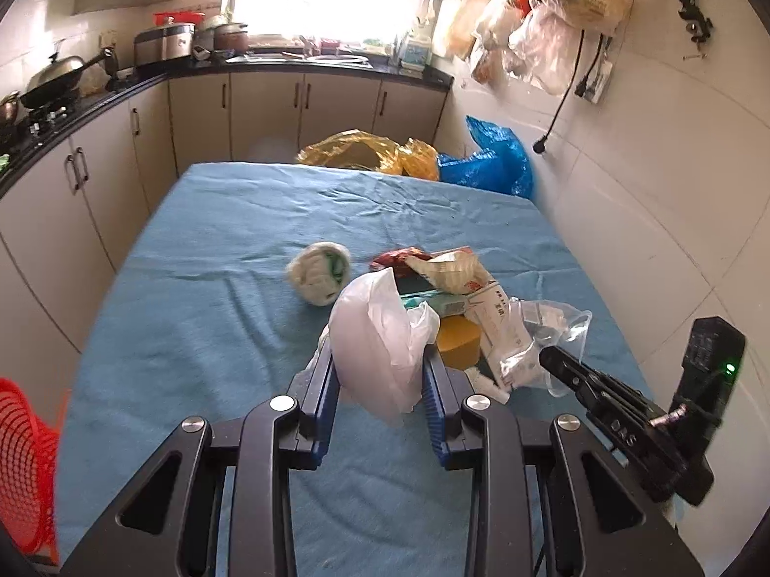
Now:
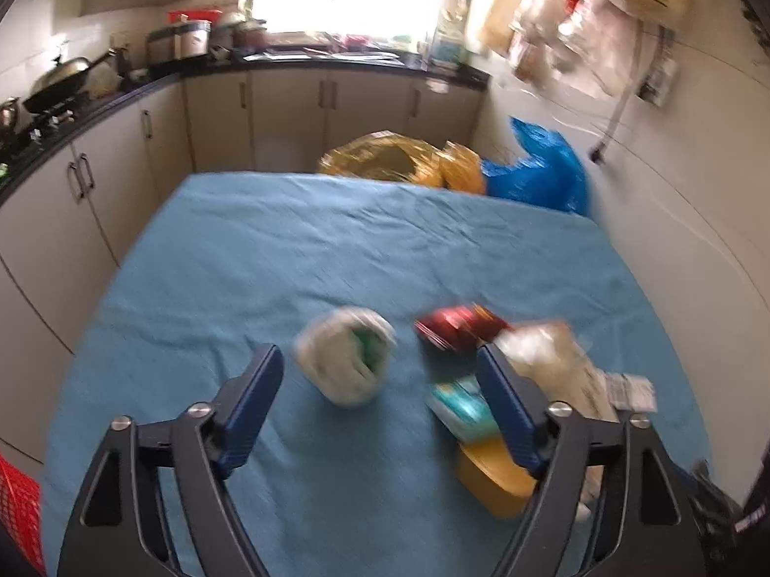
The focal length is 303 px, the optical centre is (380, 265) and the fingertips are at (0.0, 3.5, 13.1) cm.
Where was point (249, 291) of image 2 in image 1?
[249, 243]
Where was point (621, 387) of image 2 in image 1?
[534, 311]
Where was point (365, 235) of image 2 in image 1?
[333, 206]
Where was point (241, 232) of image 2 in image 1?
[240, 204]
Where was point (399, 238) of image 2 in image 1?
[359, 208]
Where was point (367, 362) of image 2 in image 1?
[336, 276]
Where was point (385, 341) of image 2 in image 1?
[347, 264]
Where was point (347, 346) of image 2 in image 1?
[322, 263]
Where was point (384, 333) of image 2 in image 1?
[347, 260]
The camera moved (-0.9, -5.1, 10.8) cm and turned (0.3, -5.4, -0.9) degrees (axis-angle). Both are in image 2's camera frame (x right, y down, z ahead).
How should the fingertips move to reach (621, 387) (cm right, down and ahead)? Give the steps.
Same point in image 1: (534, 311)
Lens distortion: too large to triangulate
Estimated depth ≈ 18.6 cm
Right of the camera ≈ 21.3 cm
Down from the camera ≈ 10.8 cm
From the fingertips = (right, down, depth) − fingertips = (21.3, 10.8, 18.6) − (0.0, 3.5, 13.1) = (21.3, 7.3, 5.5) cm
Between the fingers? no
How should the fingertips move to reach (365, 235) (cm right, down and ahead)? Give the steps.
Same point in image 1: (333, 206)
Lens distortion: too large to triangulate
Estimated depth ≈ 33.2 cm
Right of the camera = (x − centre x) × depth ÷ focal length = (365 − 380) × 33.2 ÷ 303 = -1.6 cm
Down from the camera = (y − centre y) × depth ÷ focal length = (235 − 265) × 33.2 ÷ 303 = -3.3 cm
From the fingertips = (right, down, depth) − fingertips = (-1.6, -3.3, 33.2) − (0.0, 3.5, 13.1) = (-1.6, -6.8, 20.1) cm
Between the fingers? no
